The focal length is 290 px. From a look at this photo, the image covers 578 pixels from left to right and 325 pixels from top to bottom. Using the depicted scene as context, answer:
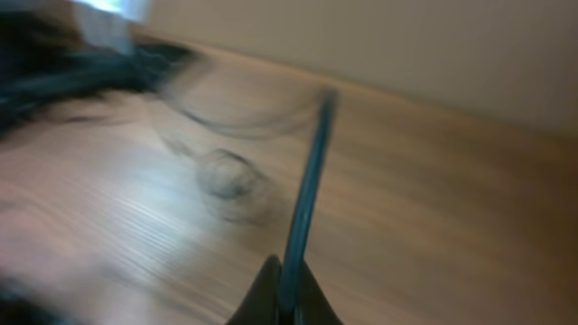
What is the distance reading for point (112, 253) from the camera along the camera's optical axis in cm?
56.6

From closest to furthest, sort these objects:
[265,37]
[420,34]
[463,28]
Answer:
[463,28] → [420,34] → [265,37]

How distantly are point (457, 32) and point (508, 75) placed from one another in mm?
144

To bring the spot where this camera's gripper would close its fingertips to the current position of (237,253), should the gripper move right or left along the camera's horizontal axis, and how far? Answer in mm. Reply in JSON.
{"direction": "left", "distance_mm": 91}

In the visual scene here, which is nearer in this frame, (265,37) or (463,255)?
(463,255)

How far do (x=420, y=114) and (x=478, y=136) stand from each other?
0.141 meters

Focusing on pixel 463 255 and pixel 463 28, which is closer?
pixel 463 255

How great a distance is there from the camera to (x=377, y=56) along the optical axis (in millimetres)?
713

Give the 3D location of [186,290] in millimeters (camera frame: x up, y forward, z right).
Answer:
(-231, 523, -179)

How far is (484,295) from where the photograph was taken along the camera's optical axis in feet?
1.635

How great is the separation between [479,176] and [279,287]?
0.702 metres

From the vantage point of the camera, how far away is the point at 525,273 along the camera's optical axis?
51.6 cm

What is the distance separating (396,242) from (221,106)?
540 millimetres

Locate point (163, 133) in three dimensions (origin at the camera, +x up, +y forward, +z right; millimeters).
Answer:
(72, 740, -309)

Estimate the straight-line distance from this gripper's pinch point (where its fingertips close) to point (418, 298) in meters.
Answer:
0.507

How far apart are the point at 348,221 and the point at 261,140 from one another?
0.282 metres

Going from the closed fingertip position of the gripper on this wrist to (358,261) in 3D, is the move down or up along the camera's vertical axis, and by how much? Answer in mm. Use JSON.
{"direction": "down", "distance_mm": 149}

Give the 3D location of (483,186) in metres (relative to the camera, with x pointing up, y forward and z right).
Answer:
(-0.053, 0.619, 0.421)

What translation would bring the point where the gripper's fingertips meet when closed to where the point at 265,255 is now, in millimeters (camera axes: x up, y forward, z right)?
(-143, 457, -38)

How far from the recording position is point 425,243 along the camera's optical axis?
0.554m

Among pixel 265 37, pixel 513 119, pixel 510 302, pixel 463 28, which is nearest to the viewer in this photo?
pixel 510 302

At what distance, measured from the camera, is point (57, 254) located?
570 millimetres

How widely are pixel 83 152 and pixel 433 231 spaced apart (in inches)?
32.08

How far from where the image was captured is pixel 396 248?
551 mm

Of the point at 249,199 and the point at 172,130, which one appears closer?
the point at 249,199

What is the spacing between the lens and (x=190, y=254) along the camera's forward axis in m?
0.560

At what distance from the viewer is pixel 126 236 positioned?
585 millimetres
